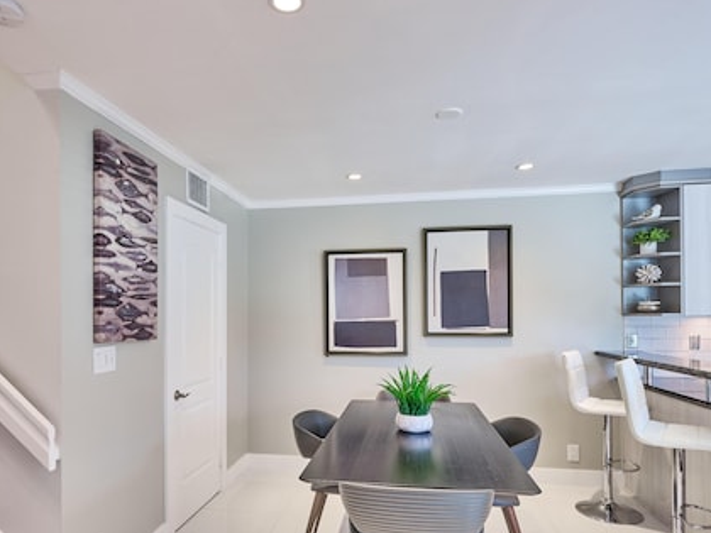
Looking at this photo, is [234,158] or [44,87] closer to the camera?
[44,87]

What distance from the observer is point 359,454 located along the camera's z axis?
2.11 metres

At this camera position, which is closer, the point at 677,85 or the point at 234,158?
the point at 677,85

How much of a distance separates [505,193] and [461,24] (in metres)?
2.58

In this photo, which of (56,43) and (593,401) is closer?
(56,43)

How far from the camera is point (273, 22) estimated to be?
6.02ft

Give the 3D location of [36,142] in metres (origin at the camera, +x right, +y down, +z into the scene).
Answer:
(-1.42, -0.54, 2.11)

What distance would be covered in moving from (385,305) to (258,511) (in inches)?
77.9

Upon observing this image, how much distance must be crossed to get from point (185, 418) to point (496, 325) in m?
2.62

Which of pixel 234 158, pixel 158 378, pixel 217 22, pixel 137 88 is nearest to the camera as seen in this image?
pixel 217 22

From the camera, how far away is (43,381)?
1.99 metres

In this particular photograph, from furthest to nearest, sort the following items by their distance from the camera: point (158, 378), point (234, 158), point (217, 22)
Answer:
point (234, 158), point (158, 378), point (217, 22)

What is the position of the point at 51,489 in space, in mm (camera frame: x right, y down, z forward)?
(-1337, 982, 1942)

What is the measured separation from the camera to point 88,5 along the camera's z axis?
1.67 meters

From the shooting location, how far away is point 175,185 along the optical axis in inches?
124

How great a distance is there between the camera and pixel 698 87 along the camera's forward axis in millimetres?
2547

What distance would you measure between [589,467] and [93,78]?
173 inches

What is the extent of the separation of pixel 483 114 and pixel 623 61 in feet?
2.20

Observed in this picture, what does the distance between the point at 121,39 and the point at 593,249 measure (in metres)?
3.76

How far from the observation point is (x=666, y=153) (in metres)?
3.56

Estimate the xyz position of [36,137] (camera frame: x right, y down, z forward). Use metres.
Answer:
(-1.42, -0.57, 2.11)

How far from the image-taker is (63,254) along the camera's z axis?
6.78ft

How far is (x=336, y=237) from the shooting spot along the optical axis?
4447 millimetres
